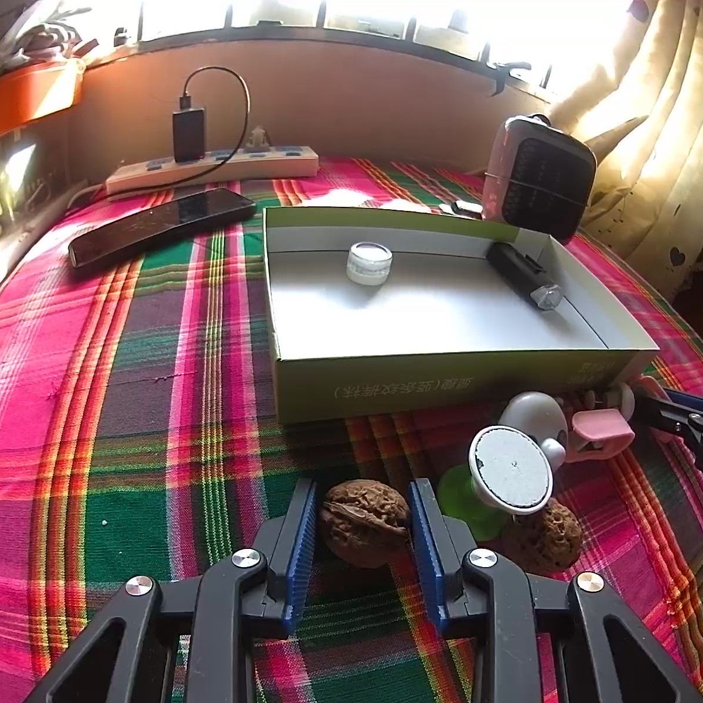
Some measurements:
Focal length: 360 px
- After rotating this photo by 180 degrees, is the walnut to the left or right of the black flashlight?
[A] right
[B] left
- A
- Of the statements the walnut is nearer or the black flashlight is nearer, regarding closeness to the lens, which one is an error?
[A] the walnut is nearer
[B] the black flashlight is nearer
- B
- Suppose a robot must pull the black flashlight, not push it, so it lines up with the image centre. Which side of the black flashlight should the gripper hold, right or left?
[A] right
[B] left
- B
